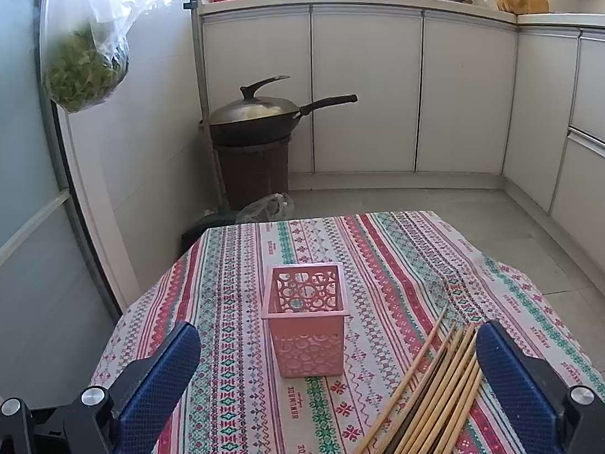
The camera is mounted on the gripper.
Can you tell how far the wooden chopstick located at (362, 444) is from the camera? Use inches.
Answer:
10.5 in
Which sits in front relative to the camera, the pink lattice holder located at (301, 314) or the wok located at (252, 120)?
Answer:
the pink lattice holder
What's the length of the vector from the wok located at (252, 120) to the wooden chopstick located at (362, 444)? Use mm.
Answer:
842 mm
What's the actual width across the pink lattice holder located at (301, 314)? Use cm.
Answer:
7.0 cm
